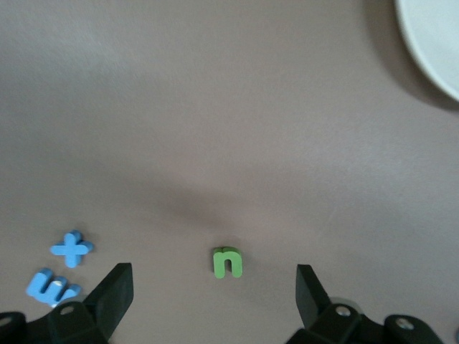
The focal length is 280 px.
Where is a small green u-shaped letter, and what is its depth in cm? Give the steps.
Position in the image: (222, 254)
Edges: (214, 263), (242, 262)
Size in the image = sqrt((242 - 214)^2 + (263 - 262)^2) = 28 px
True size: about 2.3 cm
Depth = focal length * true size / size in the image = 280 * 2.3 / 28 = 23.0 cm
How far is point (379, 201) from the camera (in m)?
0.229
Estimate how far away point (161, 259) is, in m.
0.234
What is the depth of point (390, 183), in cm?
22.7
